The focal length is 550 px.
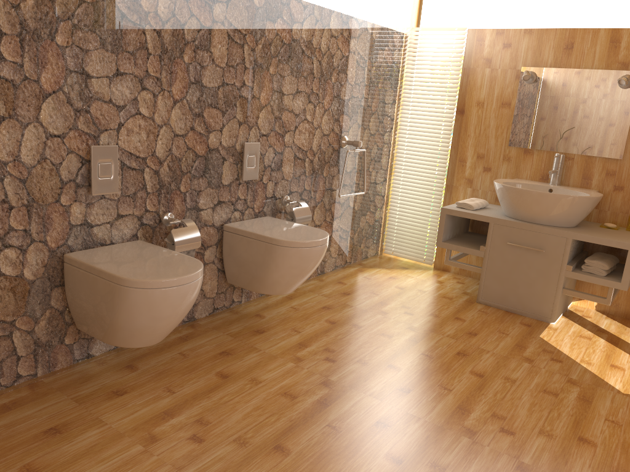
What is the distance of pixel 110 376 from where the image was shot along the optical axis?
7.44ft

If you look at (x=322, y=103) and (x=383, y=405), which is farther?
(x=322, y=103)

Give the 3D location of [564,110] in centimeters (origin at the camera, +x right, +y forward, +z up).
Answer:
(160, 351, 80)

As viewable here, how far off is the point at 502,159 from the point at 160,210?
95.3 inches

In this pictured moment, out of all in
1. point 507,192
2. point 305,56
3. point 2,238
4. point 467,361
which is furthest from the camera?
point 507,192

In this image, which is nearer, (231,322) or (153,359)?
(153,359)

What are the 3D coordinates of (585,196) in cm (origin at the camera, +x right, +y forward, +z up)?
(155, 312, 22)

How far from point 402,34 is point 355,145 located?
3.40 feet

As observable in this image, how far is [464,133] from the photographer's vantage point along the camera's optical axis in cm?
391

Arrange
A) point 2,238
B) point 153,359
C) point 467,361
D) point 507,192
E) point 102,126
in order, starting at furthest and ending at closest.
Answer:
1. point 507,192
2. point 467,361
3. point 153,359
4. point 102,126
5. point 2,238

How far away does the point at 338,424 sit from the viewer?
207 cm

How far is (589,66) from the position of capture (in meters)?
3.39

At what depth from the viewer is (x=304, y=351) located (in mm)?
2636

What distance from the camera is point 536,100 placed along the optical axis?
359 centimetres

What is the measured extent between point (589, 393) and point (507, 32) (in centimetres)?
238

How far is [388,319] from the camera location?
3.13 meters

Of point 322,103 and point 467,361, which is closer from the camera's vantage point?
point 467,361

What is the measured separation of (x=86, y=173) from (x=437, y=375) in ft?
5.77

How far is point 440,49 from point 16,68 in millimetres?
2942

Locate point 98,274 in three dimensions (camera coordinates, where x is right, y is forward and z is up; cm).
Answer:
(-81, 203, -14)

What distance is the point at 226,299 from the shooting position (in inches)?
118

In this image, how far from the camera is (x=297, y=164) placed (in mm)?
3275

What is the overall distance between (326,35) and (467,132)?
1291 mm
